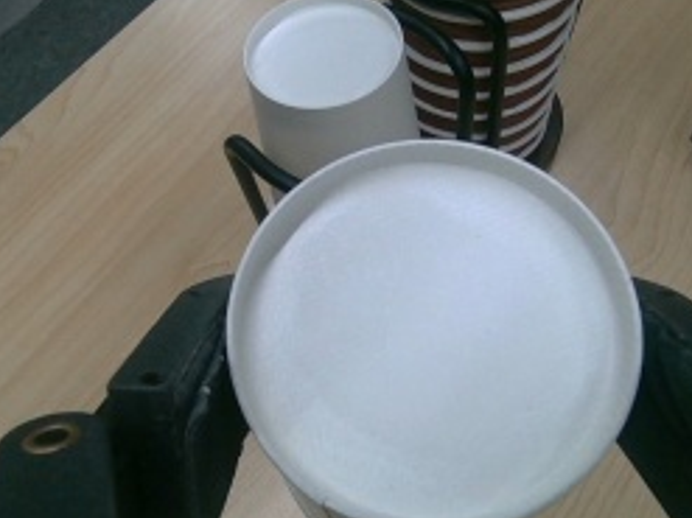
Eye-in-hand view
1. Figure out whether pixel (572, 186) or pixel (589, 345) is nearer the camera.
pixel (589, 345)
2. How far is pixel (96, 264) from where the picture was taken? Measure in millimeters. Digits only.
344
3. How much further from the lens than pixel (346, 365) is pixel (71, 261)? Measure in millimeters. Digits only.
266
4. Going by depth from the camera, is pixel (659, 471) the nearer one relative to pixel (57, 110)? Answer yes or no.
yes
